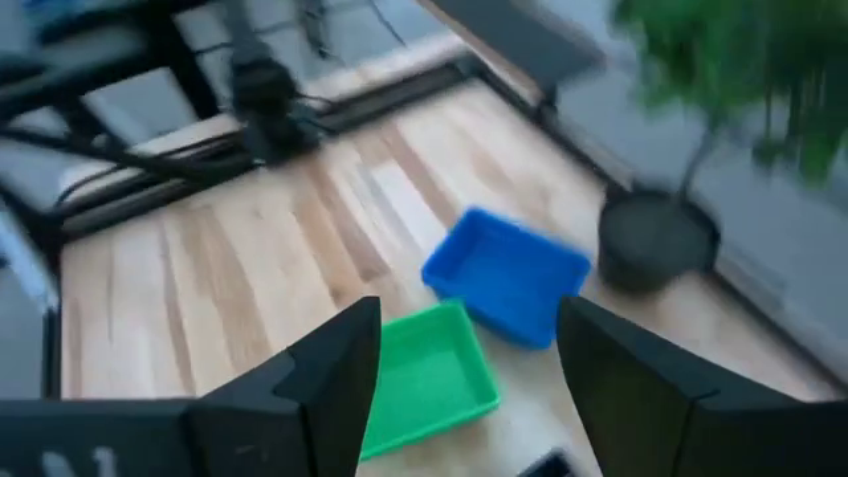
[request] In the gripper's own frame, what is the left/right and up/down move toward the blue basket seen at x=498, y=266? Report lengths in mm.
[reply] right 80 mm, down 166 mm
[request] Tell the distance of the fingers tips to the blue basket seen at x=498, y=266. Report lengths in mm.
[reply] approx 441 mm
